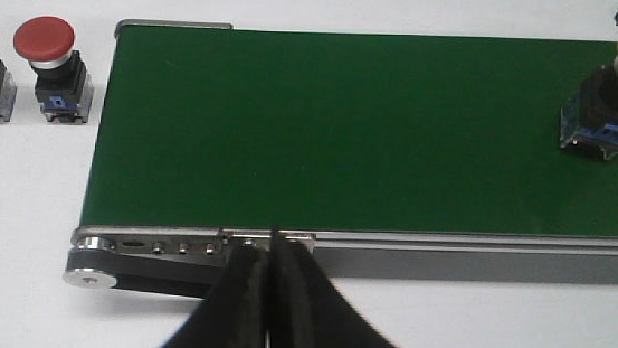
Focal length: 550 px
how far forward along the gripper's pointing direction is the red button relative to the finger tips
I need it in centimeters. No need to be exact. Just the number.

27

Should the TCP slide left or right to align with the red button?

left

